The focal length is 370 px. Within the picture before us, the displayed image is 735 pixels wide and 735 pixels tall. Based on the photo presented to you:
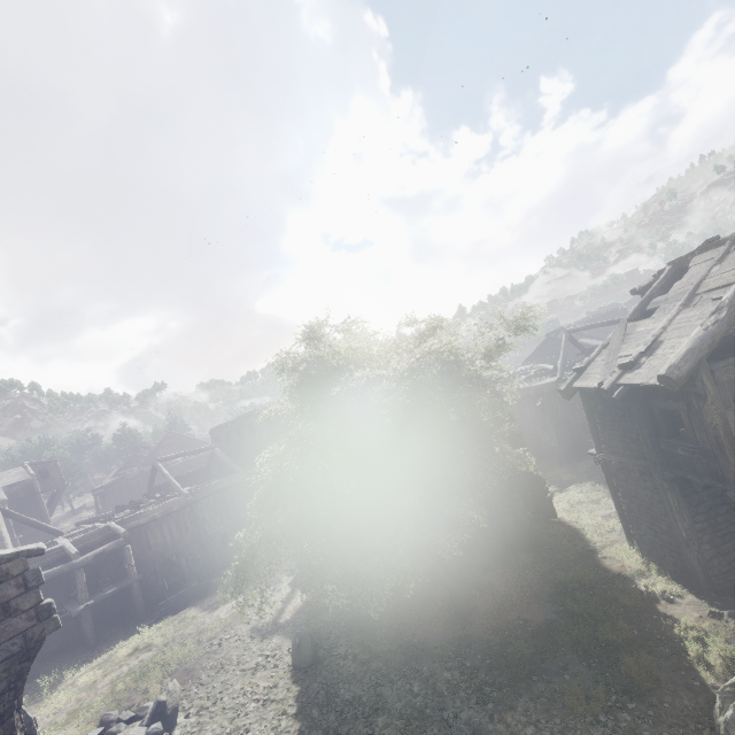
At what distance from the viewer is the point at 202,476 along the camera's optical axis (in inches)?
1369

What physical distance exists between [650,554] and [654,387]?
6.50 m

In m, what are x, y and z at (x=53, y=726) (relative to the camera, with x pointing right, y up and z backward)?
(-11.16, -12.75, -13.05)

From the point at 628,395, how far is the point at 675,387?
2.32 meters

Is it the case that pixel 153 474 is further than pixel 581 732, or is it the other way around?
pixel 153 474

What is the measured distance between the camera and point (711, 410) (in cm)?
899

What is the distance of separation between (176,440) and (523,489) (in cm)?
4035

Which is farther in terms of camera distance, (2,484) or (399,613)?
(2,484)

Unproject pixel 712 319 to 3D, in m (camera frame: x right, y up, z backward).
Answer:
(8.64, 1.19, -9.20)

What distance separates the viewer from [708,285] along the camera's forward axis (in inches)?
430

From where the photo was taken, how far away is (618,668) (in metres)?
9.27

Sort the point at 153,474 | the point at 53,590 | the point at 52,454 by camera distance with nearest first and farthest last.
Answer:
the point at 53,590 → the point at 153,474 → the point at 52,454

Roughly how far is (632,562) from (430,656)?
7.70m

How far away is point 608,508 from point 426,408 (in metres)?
14.7

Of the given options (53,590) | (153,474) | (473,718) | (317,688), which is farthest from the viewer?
(153,474)

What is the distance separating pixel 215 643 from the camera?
1568cm

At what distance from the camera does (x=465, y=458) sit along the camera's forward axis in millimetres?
10562

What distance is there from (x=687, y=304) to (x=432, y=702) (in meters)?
13.6

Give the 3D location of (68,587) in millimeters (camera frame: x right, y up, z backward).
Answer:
(-16841, -12380, -20688)

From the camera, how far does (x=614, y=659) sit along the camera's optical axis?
949cm

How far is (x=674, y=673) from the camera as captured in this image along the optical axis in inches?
344

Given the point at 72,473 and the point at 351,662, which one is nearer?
the point at 351,662

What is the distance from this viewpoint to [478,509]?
37.5 ft
